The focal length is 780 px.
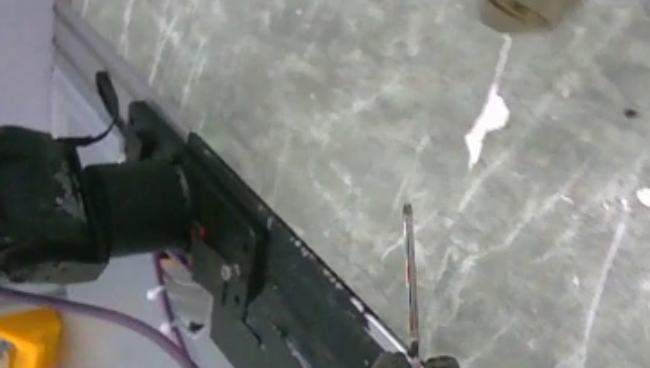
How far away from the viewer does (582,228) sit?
0.931 ft

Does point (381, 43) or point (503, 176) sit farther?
point (381, 43)

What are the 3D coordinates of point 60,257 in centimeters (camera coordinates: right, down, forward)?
(-15.2, 4.5, 48.3)

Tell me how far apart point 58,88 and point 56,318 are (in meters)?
0.259

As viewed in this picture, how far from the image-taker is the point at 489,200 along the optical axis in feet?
1.066

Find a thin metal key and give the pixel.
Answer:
(410, 277)

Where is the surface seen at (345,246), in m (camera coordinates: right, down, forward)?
(0.012, 0.034, 0.419)

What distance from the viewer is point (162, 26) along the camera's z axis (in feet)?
1.915

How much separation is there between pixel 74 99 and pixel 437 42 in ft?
1.590

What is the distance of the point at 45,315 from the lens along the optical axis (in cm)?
88.1

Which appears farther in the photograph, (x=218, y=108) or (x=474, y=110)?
(x=218, y=108)

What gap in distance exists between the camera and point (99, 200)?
51.6cm

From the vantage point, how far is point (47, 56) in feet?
2.573

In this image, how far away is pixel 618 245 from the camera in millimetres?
270

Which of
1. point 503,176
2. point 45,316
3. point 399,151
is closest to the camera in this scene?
point 503,176

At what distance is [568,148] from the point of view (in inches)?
11.30

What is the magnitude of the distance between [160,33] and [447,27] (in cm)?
30.2

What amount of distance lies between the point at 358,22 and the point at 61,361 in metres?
0.664
